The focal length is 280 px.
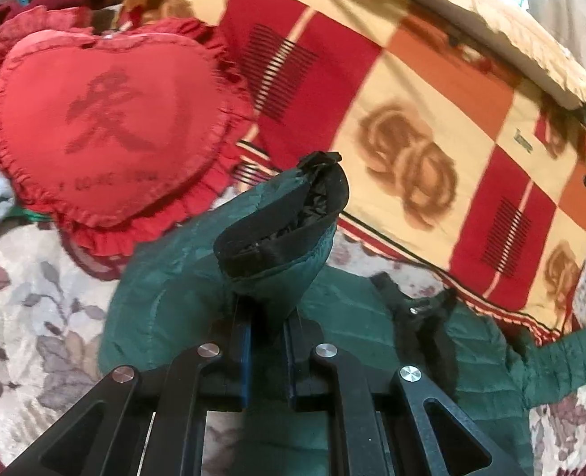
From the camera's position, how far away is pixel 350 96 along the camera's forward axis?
1.237 ft

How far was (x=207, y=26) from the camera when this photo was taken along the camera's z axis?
334mm

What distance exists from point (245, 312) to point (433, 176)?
0.421 m

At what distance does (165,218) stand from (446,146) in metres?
0.459

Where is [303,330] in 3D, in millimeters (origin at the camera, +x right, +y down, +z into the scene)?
(4, 31, 88)

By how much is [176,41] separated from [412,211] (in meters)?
0.455

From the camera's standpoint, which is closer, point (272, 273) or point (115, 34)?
point (272, 273)

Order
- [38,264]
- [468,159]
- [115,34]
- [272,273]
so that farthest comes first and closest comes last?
[468,159] → [115,34] → [38,264] → [272,273]

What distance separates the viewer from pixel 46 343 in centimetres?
21.2

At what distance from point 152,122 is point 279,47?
0.223 m

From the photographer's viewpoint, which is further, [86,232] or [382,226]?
[382,226]

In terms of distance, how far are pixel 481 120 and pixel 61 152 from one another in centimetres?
63.6

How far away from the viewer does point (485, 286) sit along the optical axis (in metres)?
0.434

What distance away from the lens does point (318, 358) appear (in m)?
0.072

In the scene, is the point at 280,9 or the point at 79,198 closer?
the point at 79,198

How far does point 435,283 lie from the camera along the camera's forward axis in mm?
440

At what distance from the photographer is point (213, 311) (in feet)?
0.418

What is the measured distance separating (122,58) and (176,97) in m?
0.105

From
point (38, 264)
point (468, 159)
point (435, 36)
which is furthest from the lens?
point (468, 159)

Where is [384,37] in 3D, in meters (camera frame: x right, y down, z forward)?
(0.155, -0.313, 0.335)

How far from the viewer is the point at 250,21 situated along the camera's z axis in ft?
1.105

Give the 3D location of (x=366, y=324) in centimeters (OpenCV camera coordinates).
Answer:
(9.7, 11.2, 34.2)

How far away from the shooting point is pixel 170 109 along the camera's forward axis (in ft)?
1.039
